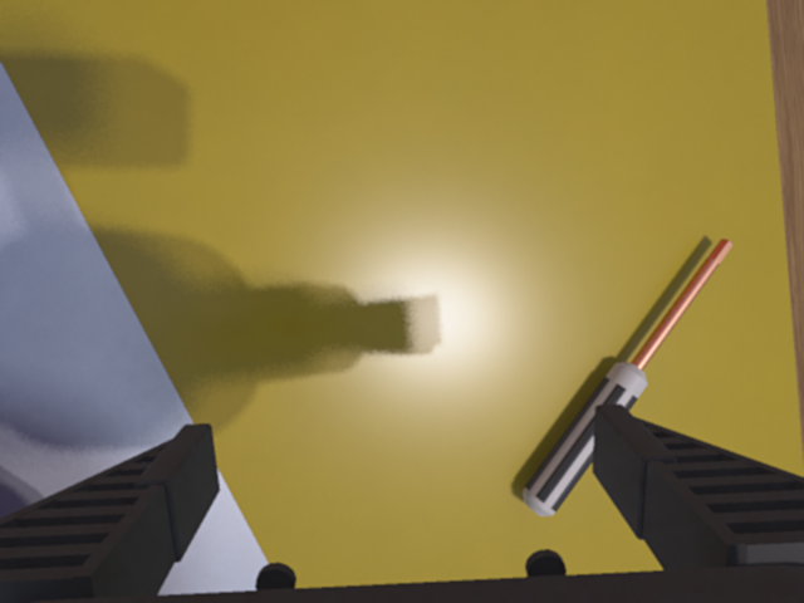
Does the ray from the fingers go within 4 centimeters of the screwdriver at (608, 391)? No.
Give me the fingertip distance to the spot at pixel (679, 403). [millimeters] 155 millimeters.
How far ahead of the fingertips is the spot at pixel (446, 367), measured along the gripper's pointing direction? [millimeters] 77 millimeters.
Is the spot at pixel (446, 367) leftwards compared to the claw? No.
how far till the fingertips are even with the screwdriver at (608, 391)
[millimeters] 78 millimeters.
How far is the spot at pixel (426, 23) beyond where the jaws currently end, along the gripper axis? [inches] 3.5 inches.
